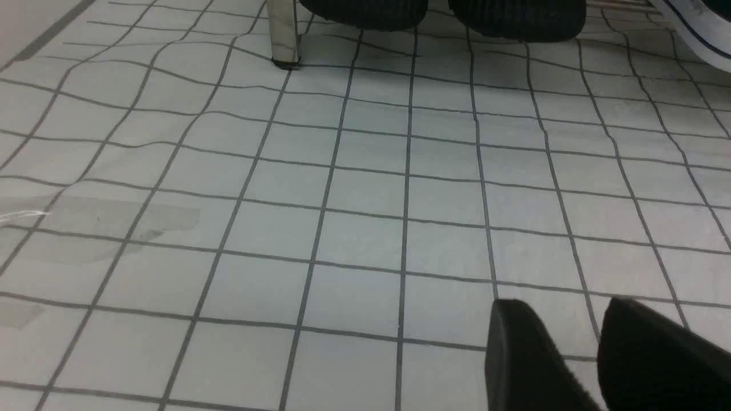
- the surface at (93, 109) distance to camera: 34.0 cm
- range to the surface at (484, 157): 33.7 cm
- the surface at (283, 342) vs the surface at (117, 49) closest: the surface at (283, 342)
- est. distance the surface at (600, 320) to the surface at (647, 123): 19.7 cm
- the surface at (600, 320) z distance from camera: 25.3 cm
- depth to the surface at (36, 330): 22.7 cm
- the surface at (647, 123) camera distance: 38.2 cm
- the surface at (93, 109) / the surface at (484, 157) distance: 25.8 cm
